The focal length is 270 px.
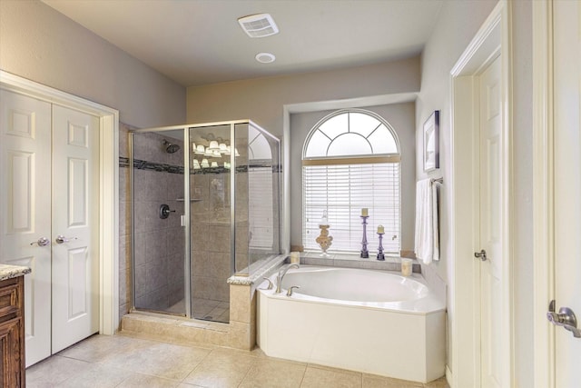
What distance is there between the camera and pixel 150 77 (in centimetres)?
292

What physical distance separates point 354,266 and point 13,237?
287cm

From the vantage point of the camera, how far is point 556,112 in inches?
34.3

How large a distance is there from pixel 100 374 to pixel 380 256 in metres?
2.62

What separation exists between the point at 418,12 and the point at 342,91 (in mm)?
1022

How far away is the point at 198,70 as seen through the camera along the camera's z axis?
3.02m

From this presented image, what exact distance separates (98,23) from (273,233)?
2.45 metres

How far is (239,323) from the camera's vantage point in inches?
89.2

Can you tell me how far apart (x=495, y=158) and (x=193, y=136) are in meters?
2.44

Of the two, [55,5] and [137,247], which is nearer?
[55,5]

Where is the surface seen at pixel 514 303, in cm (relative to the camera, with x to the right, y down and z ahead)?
(89, 43, 106)

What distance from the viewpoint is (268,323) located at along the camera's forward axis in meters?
2.20

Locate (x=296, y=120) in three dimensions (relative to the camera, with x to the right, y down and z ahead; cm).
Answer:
(7, -93, 340)

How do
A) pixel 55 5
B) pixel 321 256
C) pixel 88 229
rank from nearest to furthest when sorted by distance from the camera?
pixel 55 5, pixel 88 229, pixel 321 256

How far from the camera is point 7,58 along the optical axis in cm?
175

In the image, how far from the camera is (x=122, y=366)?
6.55 ft

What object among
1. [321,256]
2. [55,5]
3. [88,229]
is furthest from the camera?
[321,256]

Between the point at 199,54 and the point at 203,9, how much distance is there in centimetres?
69

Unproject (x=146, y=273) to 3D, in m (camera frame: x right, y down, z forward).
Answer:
(-1.52, 0.83, 2.83)

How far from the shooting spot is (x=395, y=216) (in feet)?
10.2

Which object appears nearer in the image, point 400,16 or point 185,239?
point 400,16

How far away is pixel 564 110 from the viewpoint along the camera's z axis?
84cm

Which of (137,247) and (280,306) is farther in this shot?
(137,247)
